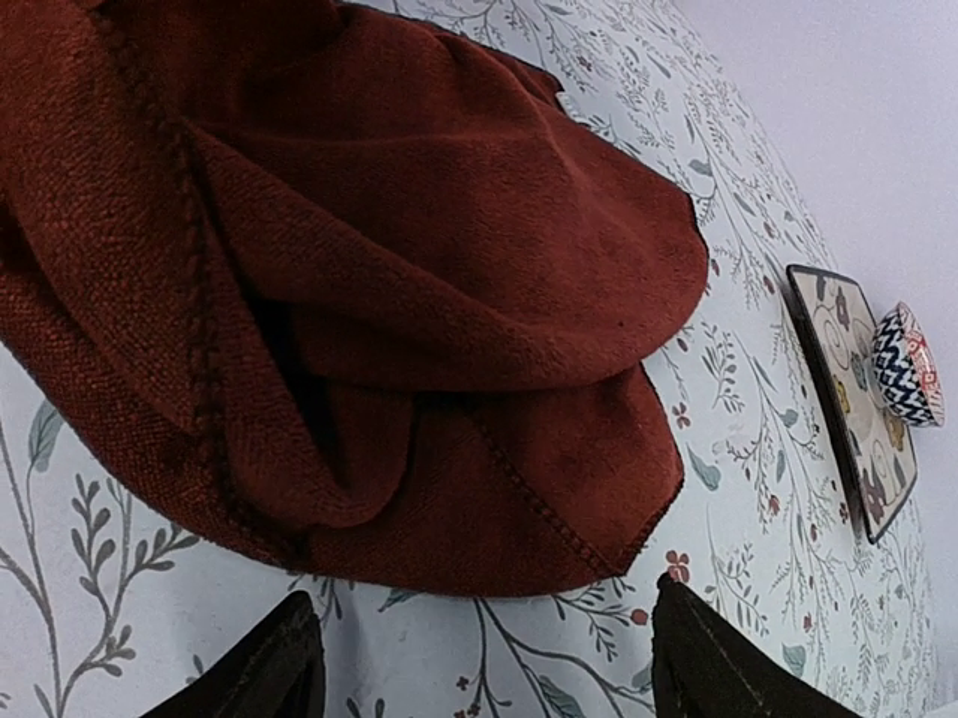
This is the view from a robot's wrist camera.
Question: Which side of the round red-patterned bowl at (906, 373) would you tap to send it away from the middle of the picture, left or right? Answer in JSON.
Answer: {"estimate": "left"}

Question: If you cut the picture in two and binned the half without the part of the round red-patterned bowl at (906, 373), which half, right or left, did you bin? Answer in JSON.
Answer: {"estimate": "left"}

